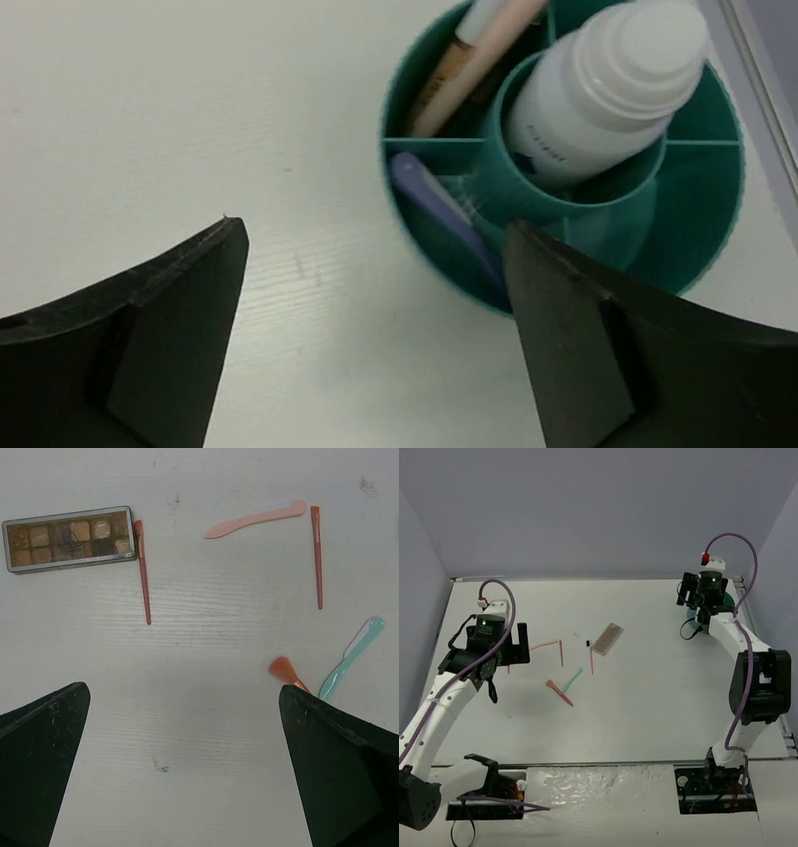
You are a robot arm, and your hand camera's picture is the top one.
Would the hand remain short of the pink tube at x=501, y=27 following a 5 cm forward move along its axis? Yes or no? yes
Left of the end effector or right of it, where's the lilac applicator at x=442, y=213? right
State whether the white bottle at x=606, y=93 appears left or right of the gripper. right
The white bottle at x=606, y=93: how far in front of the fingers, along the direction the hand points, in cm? 2.0 cm
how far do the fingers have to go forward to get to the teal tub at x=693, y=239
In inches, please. 1.4 in
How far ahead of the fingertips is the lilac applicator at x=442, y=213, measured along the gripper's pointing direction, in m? 0.050 m
